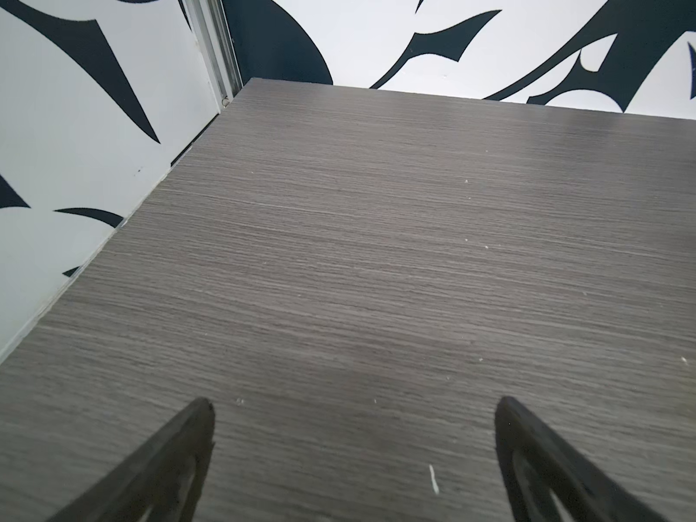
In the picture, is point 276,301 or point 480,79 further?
point 480,79

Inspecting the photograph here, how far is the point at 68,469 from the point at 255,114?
13.47 inches

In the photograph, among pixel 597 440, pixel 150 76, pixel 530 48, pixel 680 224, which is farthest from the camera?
pixel 530 48

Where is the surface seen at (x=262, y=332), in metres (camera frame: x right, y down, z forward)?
(-0.053, 0.041, 0.179)

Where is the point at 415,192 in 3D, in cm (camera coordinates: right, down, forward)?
(6.0, -5.8, 26.4)

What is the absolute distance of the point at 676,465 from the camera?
142mm

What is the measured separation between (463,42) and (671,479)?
412 mm

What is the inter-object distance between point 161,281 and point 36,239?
0.120 metres

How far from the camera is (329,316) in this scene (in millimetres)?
187

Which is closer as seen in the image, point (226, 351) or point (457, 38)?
point (226, 351)

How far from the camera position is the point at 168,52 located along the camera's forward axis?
32.3cm

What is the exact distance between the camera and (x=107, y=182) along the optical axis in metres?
0.273

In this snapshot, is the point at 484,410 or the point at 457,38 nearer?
the point at 484,410

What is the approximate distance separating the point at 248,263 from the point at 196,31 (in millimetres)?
326

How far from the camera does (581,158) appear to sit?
304mm

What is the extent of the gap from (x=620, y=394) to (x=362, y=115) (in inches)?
12.94

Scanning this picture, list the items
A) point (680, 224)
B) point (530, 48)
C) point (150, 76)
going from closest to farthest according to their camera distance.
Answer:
point (680, 224) < point (150, 76) < point (530, 48)

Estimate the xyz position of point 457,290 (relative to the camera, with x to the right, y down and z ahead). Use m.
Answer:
(0.074, 0.019, 0.199)

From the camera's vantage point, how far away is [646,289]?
0.665 feet

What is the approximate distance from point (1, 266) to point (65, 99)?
0.131 metres

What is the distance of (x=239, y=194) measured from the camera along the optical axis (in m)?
0.263

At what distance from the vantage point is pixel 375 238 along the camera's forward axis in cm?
22.9

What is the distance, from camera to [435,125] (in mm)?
342
